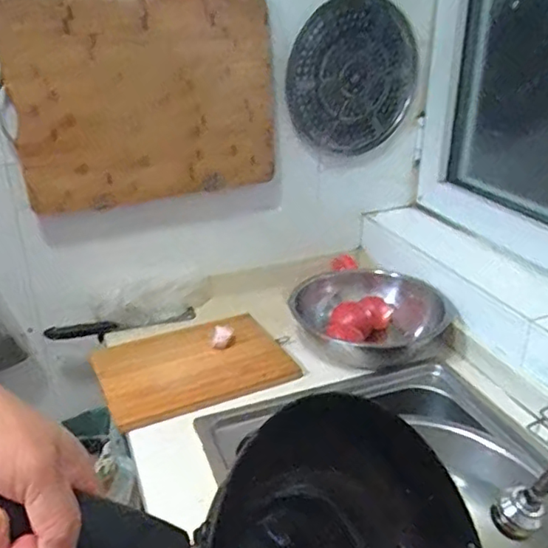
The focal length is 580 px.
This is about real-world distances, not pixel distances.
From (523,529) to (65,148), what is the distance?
88.1cm

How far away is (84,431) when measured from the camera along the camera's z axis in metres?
1.190

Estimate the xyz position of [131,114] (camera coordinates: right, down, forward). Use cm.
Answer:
(-25.0, -28.1, 101.8)

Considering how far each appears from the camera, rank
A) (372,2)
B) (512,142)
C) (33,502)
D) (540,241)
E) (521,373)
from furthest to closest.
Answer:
(512,142) > (372,2) > (540,241) > (521,373) > (33,502)

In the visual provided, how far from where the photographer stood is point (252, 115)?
3.625 feet

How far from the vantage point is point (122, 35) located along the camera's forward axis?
97.3 cm

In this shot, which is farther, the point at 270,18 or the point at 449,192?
the point at 449,192

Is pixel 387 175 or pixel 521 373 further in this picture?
pixel 387 175

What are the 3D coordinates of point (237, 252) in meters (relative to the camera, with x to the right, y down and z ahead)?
(-0.080, -0.048, 1.271)

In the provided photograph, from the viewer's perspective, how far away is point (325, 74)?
115.1cm

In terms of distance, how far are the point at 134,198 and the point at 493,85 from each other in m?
0.777

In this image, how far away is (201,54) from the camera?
1.040 meters

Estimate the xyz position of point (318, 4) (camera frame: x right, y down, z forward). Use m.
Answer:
(0.087, -0.526, 1.131)

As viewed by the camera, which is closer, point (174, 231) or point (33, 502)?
point (33, 502)

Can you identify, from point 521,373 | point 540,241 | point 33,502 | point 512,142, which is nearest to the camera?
point 33,502

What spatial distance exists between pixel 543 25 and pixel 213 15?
2.160 ft

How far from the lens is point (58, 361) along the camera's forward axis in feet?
3.721

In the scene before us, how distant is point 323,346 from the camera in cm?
100.8

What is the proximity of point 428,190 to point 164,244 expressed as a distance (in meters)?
0.616

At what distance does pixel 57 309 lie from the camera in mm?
1184

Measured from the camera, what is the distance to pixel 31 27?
0.924 metres

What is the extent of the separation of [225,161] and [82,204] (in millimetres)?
279

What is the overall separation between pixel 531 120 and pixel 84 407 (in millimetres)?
1114
